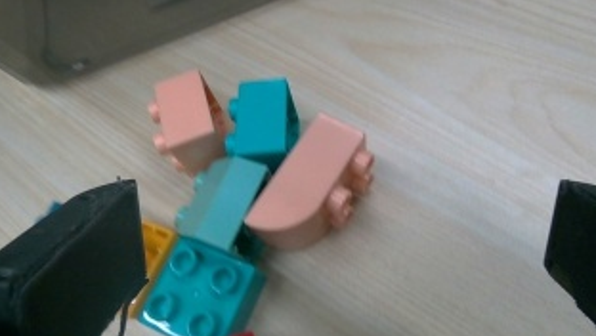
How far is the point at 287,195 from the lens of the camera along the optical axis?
0.138m

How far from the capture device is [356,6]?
0.210 metres

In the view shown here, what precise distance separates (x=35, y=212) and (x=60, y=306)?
150mm

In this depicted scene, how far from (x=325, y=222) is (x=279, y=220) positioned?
0.074 ft

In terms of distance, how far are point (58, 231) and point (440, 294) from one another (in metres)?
0.125

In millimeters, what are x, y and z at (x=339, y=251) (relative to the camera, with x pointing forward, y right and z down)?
(160, 16, 32)

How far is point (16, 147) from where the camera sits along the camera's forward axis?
0.675 feet

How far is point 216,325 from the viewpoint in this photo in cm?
13.5

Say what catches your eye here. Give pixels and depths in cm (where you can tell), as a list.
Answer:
- pink curved brick (308,184): 13.9 cm
- clear brown bin (140,0)
- teal square brick (199,294): 14.1 cm

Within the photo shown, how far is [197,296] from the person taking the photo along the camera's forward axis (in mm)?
141

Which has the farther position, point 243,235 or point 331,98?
point 331,98

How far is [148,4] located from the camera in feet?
0.757

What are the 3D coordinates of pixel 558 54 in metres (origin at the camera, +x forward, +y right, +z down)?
(0.181, 0.116, -0.051)

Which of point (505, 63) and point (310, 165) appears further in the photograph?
point (505, 63)

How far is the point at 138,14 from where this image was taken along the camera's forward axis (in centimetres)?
22.9

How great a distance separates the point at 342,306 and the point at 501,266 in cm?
5.9

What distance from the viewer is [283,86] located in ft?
0.516

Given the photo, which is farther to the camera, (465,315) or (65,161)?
(65,161)
